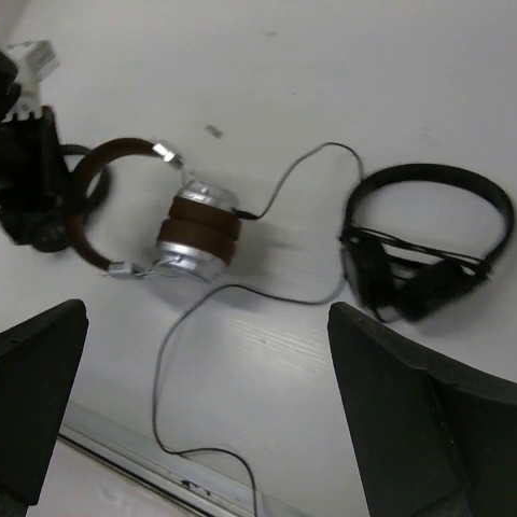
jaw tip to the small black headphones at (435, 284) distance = 26.9 centimetres
